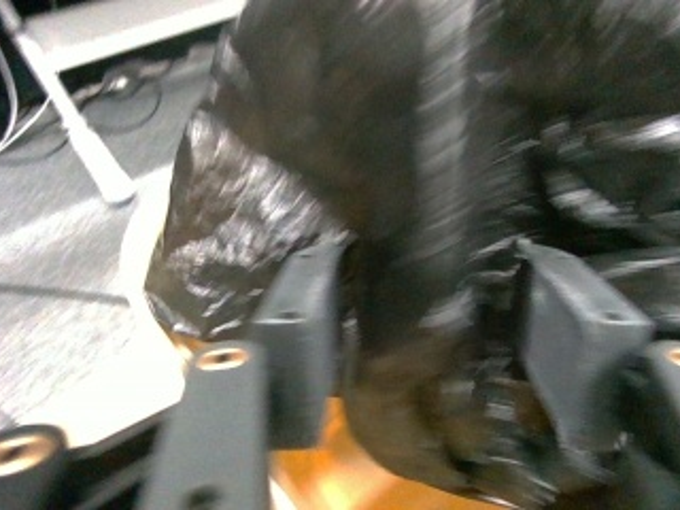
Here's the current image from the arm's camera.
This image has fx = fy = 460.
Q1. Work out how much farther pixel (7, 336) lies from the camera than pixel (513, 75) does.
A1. ~1.10m

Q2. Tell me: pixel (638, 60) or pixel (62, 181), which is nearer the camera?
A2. pixel (638, 60)

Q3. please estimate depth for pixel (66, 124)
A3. ~1.58m

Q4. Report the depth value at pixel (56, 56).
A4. ~1.48m

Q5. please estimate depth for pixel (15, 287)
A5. ~1.29m

